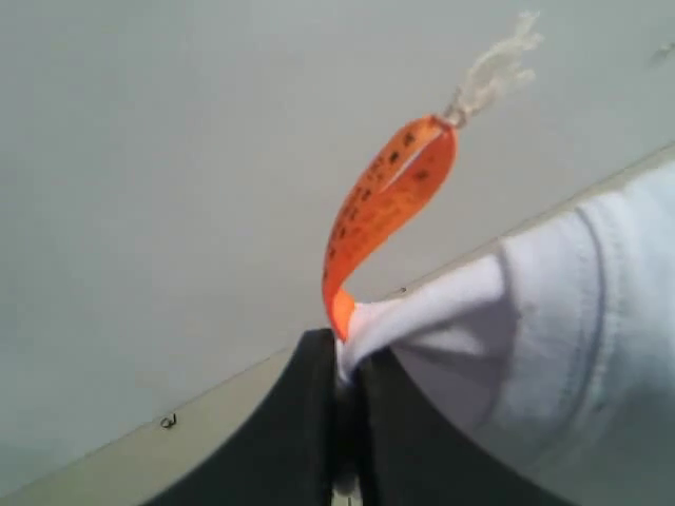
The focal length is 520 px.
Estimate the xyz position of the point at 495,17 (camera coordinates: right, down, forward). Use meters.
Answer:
(0.141, -0.188, 0.463)

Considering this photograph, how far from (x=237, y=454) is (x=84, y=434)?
979 millimetres

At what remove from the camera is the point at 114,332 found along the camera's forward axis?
716 mm

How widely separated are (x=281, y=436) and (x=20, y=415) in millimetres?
944

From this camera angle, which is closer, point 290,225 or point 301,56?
point 301,56

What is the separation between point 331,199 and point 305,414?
504 millimetres

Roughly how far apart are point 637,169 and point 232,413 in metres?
0.636

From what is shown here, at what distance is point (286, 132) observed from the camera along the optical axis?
1.686 ft

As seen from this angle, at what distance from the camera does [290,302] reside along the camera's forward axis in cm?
70.3

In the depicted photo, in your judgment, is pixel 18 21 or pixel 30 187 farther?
pixel 30 187

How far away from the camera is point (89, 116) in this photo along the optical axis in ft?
1.586

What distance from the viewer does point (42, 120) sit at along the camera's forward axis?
0.481 meters

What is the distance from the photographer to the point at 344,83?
0.484 meters

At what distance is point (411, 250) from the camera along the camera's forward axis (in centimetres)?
68.2

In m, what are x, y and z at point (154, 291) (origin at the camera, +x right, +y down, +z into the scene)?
(-0.231, 0.079, 0.665)

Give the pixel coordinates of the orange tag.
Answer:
(385, 199)

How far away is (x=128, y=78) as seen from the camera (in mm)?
461
